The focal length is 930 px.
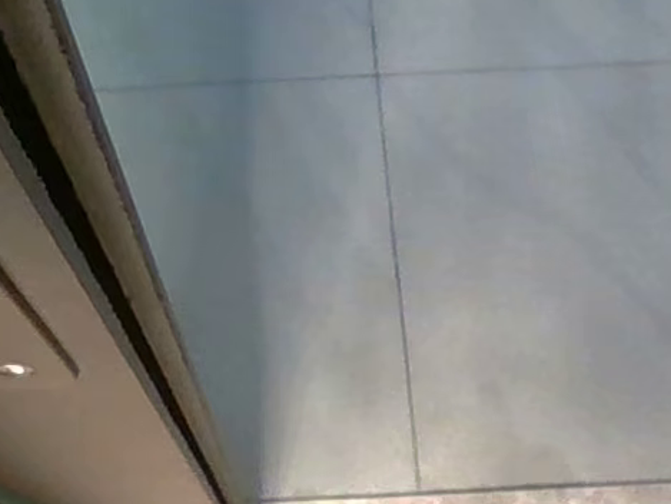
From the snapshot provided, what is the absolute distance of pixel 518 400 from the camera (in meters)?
1.20

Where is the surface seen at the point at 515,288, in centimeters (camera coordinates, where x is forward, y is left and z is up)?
(124.7, -23.2, -4.6)

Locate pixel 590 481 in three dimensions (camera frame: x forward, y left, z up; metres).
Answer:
(1.161, -0.306, -0.280)

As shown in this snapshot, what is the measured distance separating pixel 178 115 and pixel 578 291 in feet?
1.97

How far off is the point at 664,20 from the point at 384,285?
0.59 m

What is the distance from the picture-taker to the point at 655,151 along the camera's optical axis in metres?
1.33

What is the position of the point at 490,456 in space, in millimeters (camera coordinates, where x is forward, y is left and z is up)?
(1169, -186, -251)

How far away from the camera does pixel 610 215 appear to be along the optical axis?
4.230 feet

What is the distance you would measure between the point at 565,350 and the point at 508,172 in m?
0.26

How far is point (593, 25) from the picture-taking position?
1.39 metres

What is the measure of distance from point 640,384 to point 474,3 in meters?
0.60

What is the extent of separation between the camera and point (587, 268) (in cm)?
126.2

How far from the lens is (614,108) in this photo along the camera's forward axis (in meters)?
1.35

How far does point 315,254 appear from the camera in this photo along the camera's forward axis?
1.25 meters

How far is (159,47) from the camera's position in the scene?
134.5 centimetres

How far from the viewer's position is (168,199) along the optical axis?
4.148 ft
